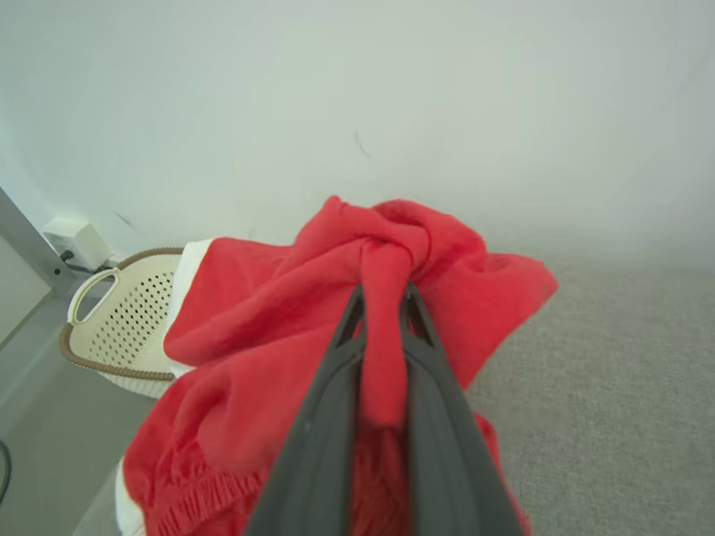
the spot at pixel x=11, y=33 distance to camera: 16.3 inches
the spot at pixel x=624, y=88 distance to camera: 11.6 inches
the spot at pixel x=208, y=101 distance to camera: 15.2 inches
